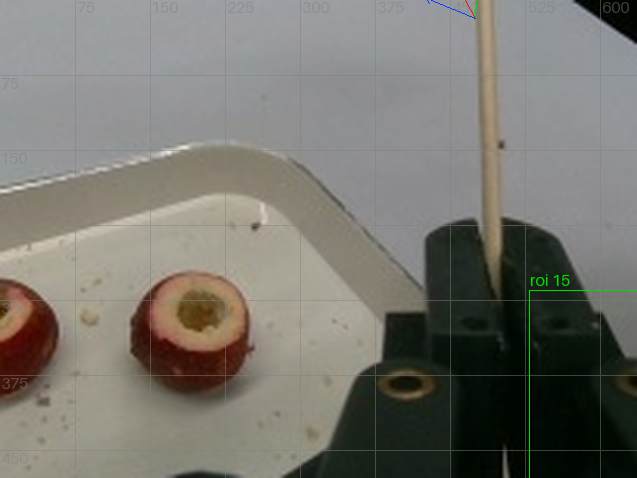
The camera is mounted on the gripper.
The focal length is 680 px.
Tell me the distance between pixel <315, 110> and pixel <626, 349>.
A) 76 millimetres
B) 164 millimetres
B) 164 millimetres
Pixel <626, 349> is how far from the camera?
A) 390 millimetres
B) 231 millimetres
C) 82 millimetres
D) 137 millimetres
B) 231 millimetres
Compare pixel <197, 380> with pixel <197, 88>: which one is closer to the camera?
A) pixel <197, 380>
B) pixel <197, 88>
A) pixel <197, 380>
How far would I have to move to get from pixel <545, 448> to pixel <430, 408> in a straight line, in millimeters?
18 millimetres
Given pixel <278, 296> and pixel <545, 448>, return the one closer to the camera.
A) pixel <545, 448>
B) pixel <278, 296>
A) pixel <545, 448>
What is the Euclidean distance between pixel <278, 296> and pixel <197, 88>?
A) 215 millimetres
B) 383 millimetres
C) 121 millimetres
C) 121 millimetres
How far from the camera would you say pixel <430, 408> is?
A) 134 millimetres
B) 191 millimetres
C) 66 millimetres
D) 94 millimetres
C) 66 millimetres
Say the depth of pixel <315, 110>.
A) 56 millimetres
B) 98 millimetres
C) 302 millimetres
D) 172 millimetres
C) 302 millimetres
